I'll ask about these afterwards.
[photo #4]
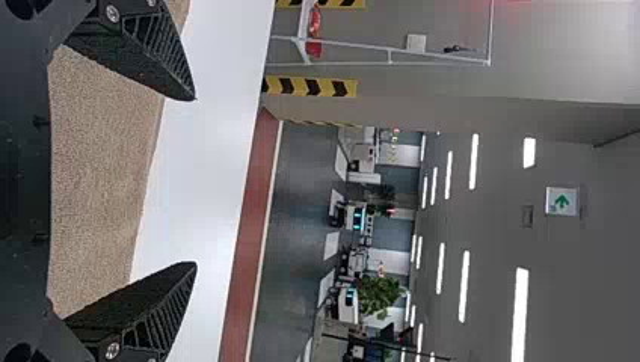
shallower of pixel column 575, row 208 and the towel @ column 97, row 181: the towel @ column 97, row 181
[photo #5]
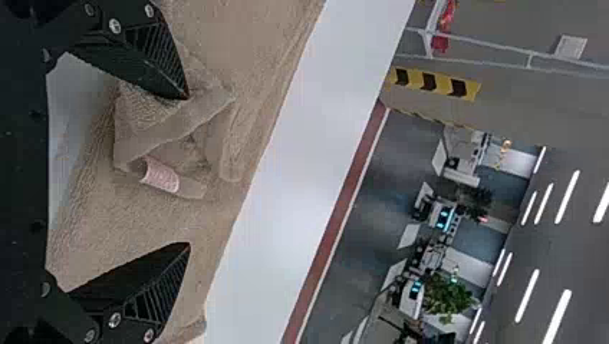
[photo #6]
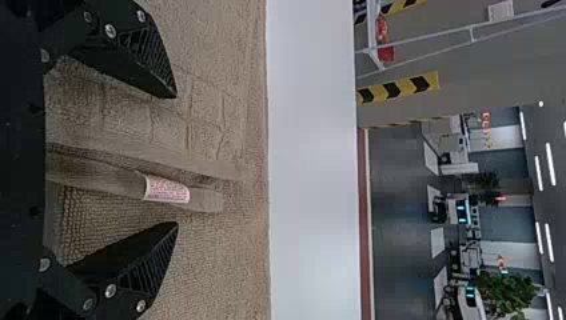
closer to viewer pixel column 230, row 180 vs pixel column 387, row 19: pixel column 230, row 180
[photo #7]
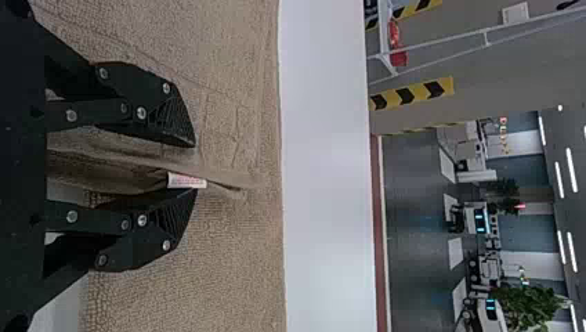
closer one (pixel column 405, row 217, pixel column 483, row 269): pixel column 405, row 217
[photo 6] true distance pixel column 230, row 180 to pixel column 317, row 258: 0.2 m
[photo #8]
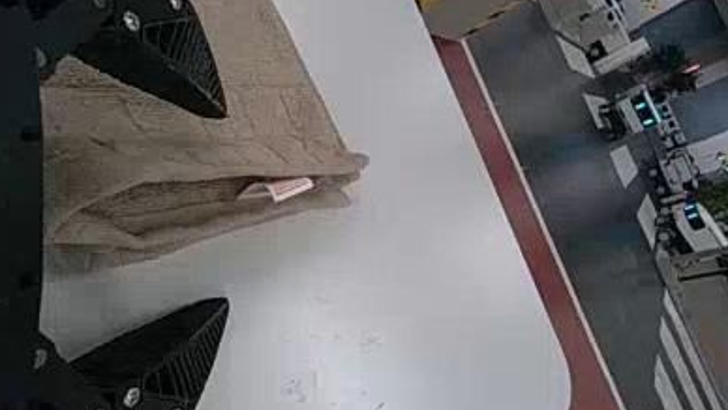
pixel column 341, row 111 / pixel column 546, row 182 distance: 3.4 m
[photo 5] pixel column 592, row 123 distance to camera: 1.7 m
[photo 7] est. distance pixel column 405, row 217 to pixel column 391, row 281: 0.9 m
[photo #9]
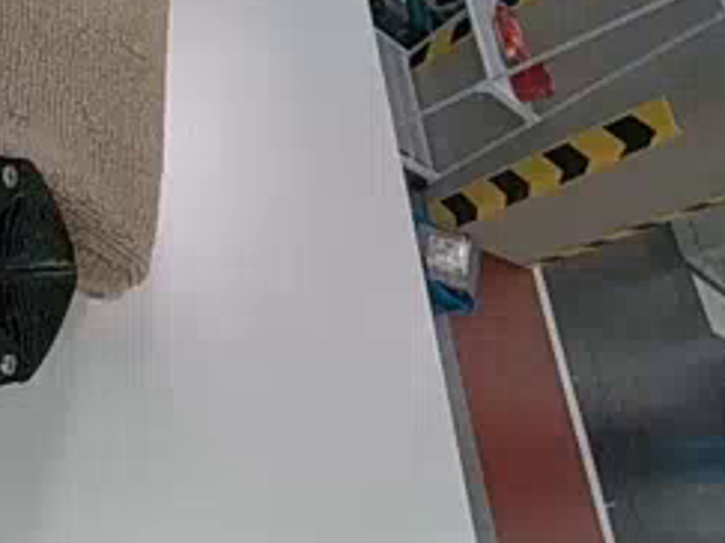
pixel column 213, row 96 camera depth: 0.3 m
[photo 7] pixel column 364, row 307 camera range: 0.4 m
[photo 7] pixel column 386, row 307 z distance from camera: 2.8 m
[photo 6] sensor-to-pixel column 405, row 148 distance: 4.6 m
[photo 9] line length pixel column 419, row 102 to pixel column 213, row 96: 2.2 m
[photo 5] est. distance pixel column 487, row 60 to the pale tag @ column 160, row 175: 2.1 m
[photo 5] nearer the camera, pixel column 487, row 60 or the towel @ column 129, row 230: the towel @ column 129, row 230
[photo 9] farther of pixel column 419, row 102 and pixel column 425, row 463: pixel column 419, row 102
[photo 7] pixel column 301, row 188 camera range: 0.3 m
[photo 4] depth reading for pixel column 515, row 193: 4.1 m
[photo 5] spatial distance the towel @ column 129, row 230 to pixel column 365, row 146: 2.9 m
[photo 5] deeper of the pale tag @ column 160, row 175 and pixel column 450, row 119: pixel column 450, row 119
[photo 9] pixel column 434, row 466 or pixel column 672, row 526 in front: pixel column 434, row 466
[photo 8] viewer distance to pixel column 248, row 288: 0.2 m
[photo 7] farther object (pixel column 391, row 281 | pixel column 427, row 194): pixel column 427, row 194
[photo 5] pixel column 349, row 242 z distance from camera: 3.6 m
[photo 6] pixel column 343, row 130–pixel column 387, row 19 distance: 2.1 m
